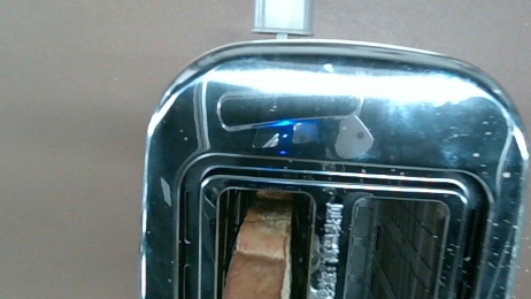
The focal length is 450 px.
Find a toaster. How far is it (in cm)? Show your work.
Pixel: (397, 147)
Edge pixels: (142, 206), (517, 249)
Size in pixels = √((517 − 142)² + (249 − 206)²) = 377 px
Physical size ≈ 14.6 cm
Depth = focal length × physical size ÷ size in pixels = 450 × 14.6 ÷ 377 = 17.4 cm
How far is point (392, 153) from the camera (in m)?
0.161
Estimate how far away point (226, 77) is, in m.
0.156
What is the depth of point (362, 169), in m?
0.162
